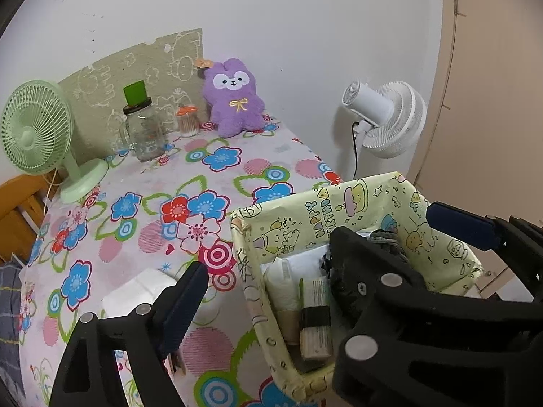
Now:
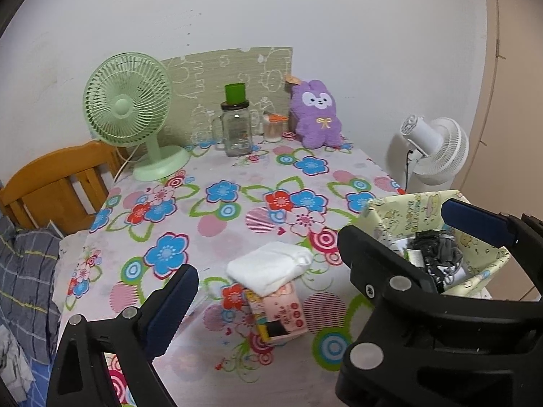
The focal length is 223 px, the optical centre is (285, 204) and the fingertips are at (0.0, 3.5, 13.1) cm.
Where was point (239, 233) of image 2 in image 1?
[132, 255]
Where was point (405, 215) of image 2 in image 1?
[307, 221]
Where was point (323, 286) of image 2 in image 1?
[208, 319]
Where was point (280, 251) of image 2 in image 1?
[143, 285]
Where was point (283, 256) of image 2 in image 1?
[144, 291]
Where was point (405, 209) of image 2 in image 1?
[303, 213]
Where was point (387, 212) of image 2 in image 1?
[274, 222]
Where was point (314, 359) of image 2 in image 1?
[198, 406]
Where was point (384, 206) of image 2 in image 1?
[262, 216]
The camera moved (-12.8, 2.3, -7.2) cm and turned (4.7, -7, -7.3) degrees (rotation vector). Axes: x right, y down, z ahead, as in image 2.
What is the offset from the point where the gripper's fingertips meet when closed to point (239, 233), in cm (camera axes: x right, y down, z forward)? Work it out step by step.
Same point in image 1: (132, 255)
Lens distortion: too large to triangulate
Depth by eye ≈ 35.7 cm
Right of the camera ≈ -7.4 cm
Down from the camera ≈ 4.8 cm
Offset = (right, down, depth) − fingertips = (-7.4, 4.8, 35.7) − (0.0, 3.5, 13.1) = (-7.4, 1.3, 22.6) cm
Would the fingertips close on that exact spot? no
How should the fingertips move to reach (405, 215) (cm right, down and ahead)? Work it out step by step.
Same point in image 1: (307, 221)
Lens distortion: too large to triangulate
Depth by eye ≈ 28.8 cm
Right of the camera ≈ 17.3 cm
Down from the camera ≈ 1.6 cm
Offset = (right, down, depth) − fingertips = (17.3, 1.6, 28.8) − (0.0, 3.5, 13.1) = (17.3, -1.9, 15.7) cm
Would the fingertips close on that exact spot? no
